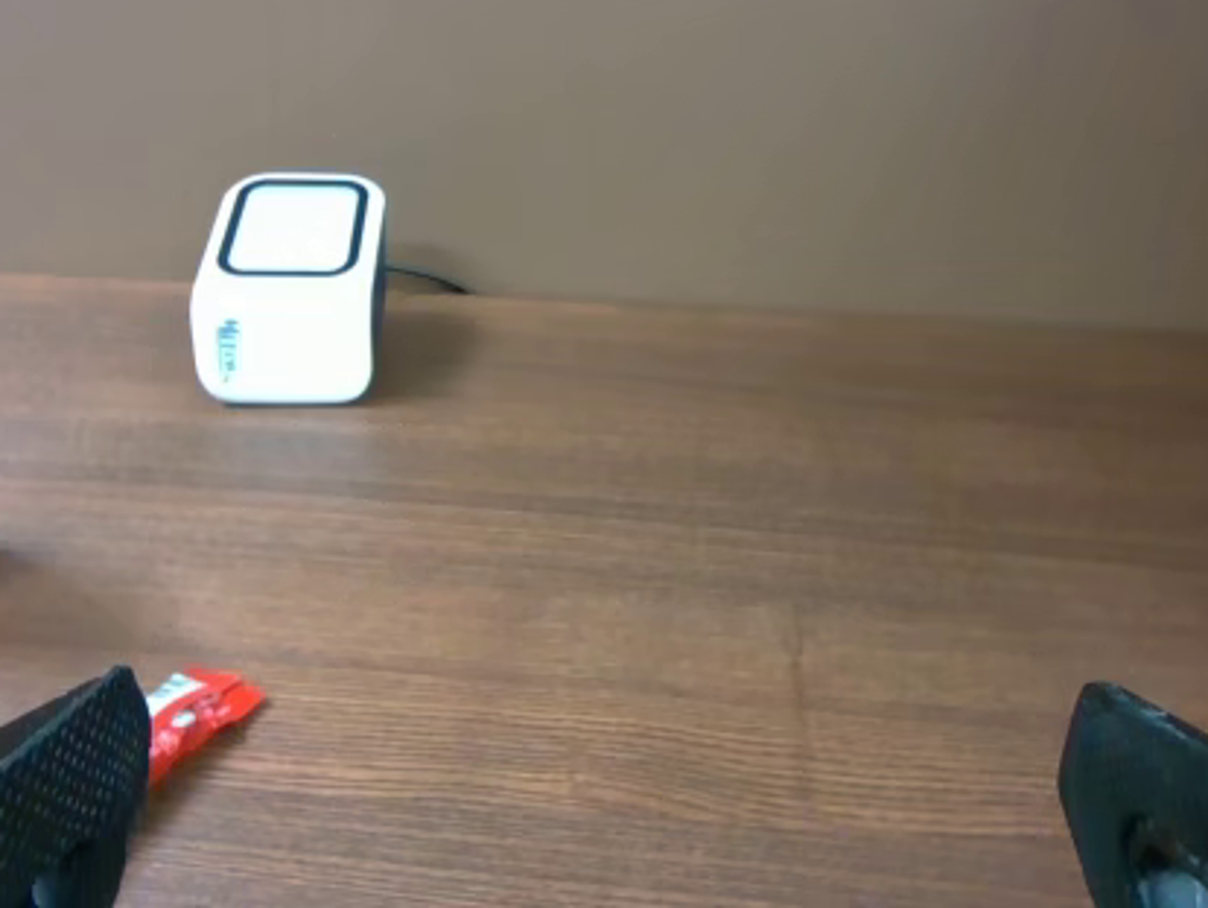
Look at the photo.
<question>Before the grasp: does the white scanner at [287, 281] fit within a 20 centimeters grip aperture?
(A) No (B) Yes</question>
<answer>B</answer>
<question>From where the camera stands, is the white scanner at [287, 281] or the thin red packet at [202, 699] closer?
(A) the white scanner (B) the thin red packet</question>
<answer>B</answer>
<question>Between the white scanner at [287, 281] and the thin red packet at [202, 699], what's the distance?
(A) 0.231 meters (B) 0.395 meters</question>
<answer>A</answer>
